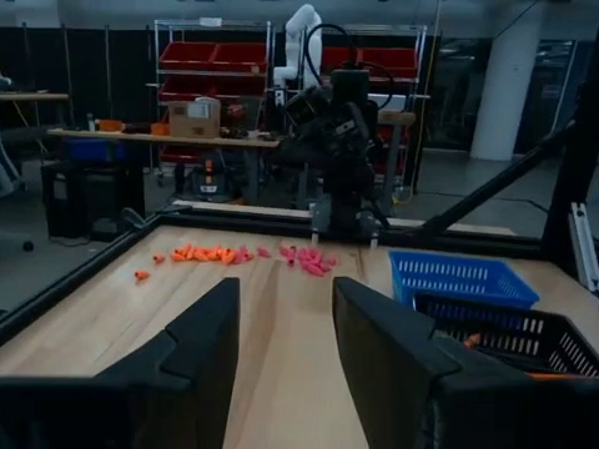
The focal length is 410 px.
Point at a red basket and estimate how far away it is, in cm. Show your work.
Pixel: (186, 55)
Endpoints: (161, 55), (211, 57)
Apparent size = sqrt((211 - 161)^2 + (57 - 55)^2) = 50 px
Real size: about 47.3 cm
Depth = focal length * real size / apparent size = 410 * 47.3 / 50 = 387.9 cm
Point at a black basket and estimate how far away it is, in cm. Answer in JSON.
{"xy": [533, 338], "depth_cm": 43.0}
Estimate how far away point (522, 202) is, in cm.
407.2
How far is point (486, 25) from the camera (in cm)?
466.5
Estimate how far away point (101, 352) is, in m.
0.421
